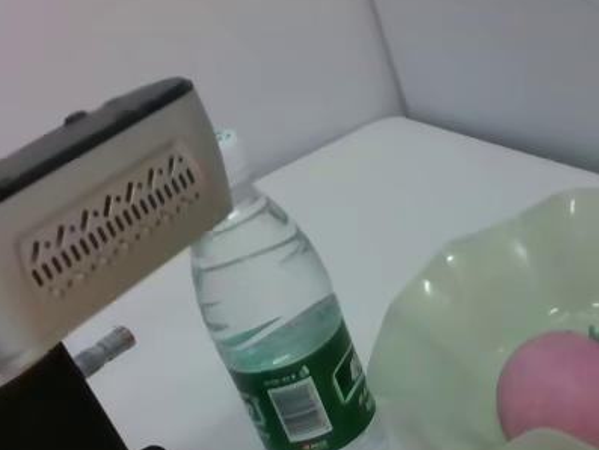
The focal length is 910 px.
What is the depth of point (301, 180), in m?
0.83
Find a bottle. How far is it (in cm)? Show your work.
Pixel: (284, 366)
Opposite edges: (215, 344), (332, 287)
Apparent size = √((332 - 215)² + (344 - 287)²) = 130 px
Actual size ≈ 5.8 cm
Distance from the camera = focal length · actual size / apparent size = 910 · 5.8 / 130 = 40.6 cm
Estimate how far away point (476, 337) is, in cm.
48.1
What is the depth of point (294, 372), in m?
0.40
